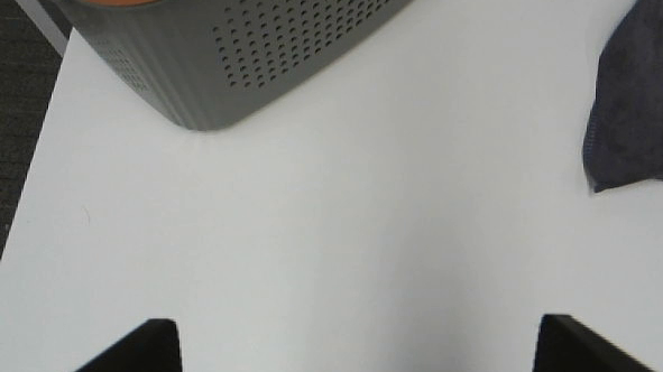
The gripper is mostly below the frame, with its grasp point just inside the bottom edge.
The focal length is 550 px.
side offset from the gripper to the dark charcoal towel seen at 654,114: right 0.242 m
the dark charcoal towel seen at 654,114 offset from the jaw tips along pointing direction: 0.339 m
